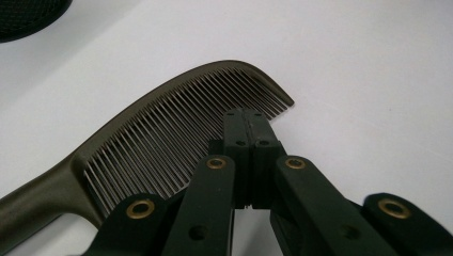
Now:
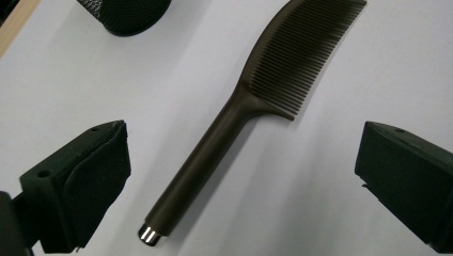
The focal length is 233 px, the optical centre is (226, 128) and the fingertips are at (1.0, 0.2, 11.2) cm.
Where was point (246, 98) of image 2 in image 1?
[66, 185]
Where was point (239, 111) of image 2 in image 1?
[45, 202]
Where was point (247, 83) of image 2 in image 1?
[80, 165]
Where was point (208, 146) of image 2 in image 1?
out of view
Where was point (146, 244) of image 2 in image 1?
out of view
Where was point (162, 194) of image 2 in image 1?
out of view
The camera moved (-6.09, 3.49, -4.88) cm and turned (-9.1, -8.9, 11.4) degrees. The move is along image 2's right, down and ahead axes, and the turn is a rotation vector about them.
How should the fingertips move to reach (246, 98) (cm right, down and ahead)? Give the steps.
In image 1: (66, 185)
Lens distortion: small
Without the rotation = (66, 185) rotated by (9.1, 8.9, -11.4) degrees = (127, 168)
Disparity in x = 127 - 246 = -119 px
Pixels from centre = 127 - 226 = -99 px
Depth = (focal length × move right - pixels from centre × move ahead) / disparity = (233 × (-6.09) - (-99) × (-4.88)) / (-119) = (-1418.97 - 483.12) / (-119) = -1902.09 / (-119) = 16.0 cm
Right of the camera = (x - centre x) × depth / focal length = (246 - 226) × 16.0 / 233 = 1.4 cm
Down from the camera = (y - centre y) × depth / focal length = (98 - 128) × 16.0 / 233 = -2.1 cm
Offset = (right, down, depth) - fingertips = (1.4, -2.1, 16.0) - (1.0, 0.2, 11.2) = (0.4, -2.3, 4.8) cm
Is that point where the fingertips would close? no
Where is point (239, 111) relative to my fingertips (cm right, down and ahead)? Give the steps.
In image 1: (45, 202)
Lens distortion: small
Without the rotation = (45, 202) rotated by (9.1, 8.9, -11.4) degrees = (115, 184)
Disparity in x = 115 - 239 = -124 px
Pixels from centre = 115 - 226 = -111 px
Depth = (focal length × move right - pixels from centre × move ahead) / disparity = (233 × (-6.09) - (-111) × (-4.88)) / (-124) = (-1418.97 - 541.68) / (-124) = -1960.65 / (-124) = 15.8 cm
Right of the camera = (x - centre x) × depth / focal length = (239 - 226) × 15.8 / 233 = 0.9 cm
Down from the camera = (y - centre y) × depth / focal length = (111 - 128) × 15.8 / 233 = -1.2 cm
Offset = (right, down, depth) - fingertips = (0.9, -1.2, 15.8) - (1.0, 0.2, 11.2) = (-0.1, -1.4, 4.6) cm
Is that point where the fingertips would close? no
